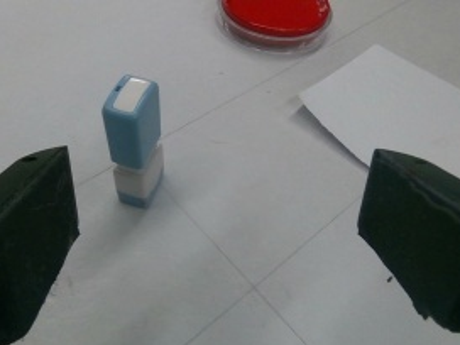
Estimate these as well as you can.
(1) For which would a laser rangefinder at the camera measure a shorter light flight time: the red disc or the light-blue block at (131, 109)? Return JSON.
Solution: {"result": "the light-blue block"}
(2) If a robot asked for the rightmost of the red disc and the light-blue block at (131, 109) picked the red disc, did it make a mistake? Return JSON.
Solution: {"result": "no"}
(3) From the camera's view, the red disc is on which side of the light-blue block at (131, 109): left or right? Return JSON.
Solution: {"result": "right"}
